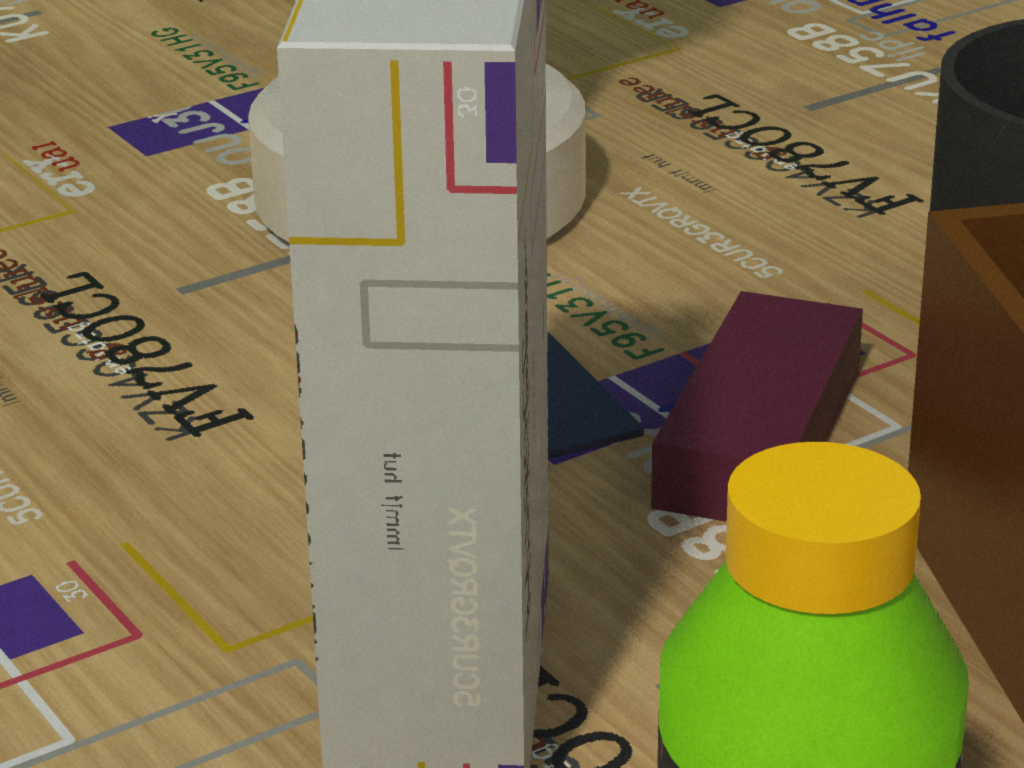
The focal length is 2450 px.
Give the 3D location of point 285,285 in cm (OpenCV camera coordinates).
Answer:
(-6.4, -2.8, 69.5)

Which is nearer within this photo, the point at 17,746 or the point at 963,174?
the point at 17,746

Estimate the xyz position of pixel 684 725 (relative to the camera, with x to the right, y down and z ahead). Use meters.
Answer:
(0.028, 0.054, 0.391)

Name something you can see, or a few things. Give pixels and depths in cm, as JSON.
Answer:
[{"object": "bottle", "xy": [814, 627], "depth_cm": 37.9}]

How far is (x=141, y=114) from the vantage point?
2.636 ft

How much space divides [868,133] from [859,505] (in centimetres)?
41.9

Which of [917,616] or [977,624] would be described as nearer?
[917,616]

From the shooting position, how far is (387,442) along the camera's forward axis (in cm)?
44.6

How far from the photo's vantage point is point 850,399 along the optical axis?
634mm

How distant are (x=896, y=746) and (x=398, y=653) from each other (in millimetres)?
120

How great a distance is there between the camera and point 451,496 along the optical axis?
45.1cm

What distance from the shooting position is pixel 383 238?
42.6 cm

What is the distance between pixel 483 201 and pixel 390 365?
3.7 centimetres

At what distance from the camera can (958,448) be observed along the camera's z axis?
1.762 feet

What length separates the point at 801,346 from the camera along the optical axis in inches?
24.43

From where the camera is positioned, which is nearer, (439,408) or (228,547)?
(439,408)

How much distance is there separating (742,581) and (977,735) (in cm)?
14.7

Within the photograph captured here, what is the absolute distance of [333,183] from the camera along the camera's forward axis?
1.382 feet
